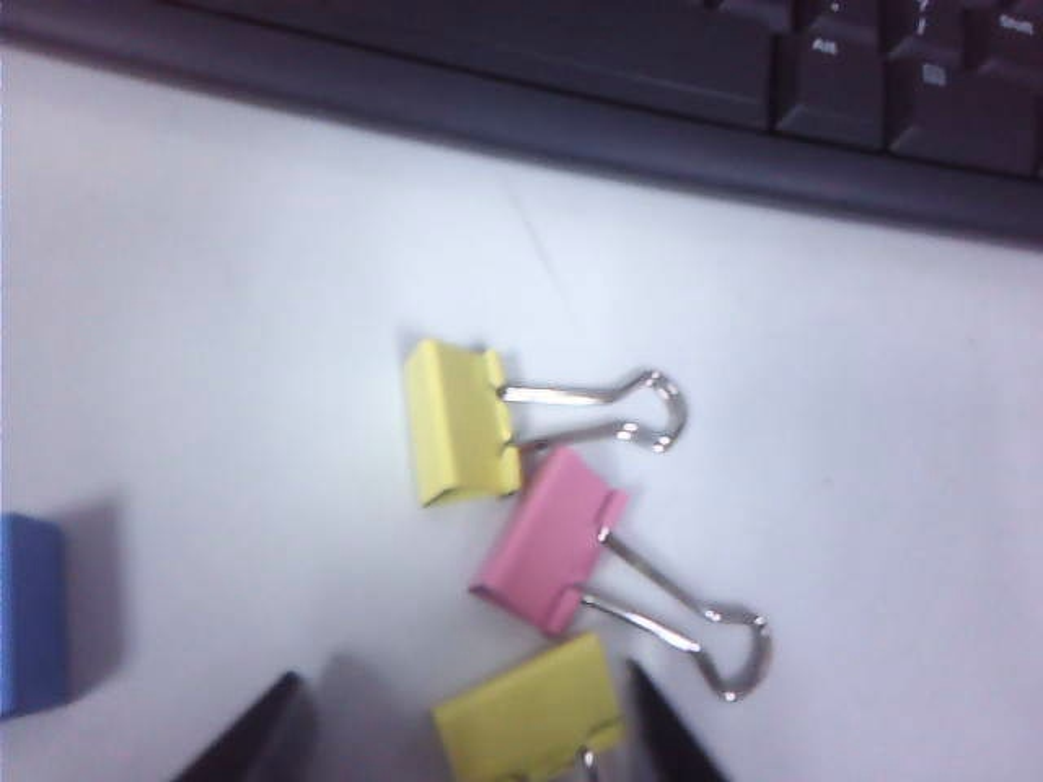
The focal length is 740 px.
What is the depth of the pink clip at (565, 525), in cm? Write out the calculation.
Actual size ~ 2.5 cm
Edges: (515, 614), (594, 475)
Size in pixels = sqrt((594 - 515)**2 + (614 - 475)**2) = 160 px
Depth = focal length * actual size / size in pixels = 740 * 2.5 / 160 = 11.6 cm
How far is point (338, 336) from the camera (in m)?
0.12
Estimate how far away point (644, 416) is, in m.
0.13
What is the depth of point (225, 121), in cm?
13.5
